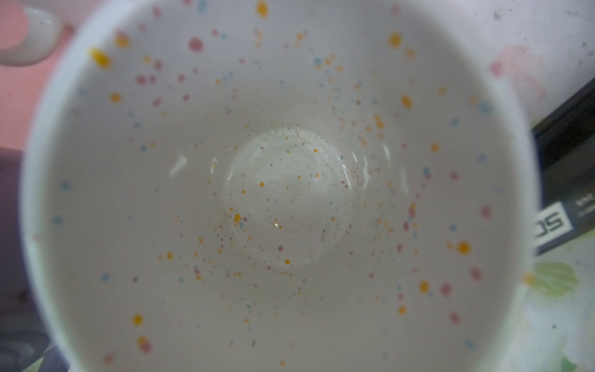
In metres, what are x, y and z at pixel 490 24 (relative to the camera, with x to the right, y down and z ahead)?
(0.119, -0.097, 0.126)

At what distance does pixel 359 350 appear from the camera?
0.218 ft

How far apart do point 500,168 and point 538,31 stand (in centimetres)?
16.2

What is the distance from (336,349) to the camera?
0.060 meters

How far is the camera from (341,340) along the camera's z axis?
8.0cm

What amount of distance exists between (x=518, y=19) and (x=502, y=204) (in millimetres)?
162

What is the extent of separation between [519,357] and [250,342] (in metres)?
0.189

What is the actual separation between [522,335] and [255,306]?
0.183 m

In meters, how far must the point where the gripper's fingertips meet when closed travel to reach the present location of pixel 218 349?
0.045

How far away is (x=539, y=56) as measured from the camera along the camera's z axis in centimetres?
12.6

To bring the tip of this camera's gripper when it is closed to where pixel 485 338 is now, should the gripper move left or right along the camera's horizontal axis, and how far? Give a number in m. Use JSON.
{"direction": "right", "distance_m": 0.035}

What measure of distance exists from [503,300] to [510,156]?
0.026m

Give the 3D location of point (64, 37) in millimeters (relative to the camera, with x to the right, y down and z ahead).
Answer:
(-121, -80, 112)

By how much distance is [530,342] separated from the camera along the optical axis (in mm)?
136

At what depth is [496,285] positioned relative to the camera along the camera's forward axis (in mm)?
38

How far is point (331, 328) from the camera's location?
65 millimetres

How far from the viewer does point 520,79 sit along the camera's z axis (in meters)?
0.127

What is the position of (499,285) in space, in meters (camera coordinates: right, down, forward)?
(0.038, 0.015, 0.038)

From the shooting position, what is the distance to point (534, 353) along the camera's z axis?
5.36 inches
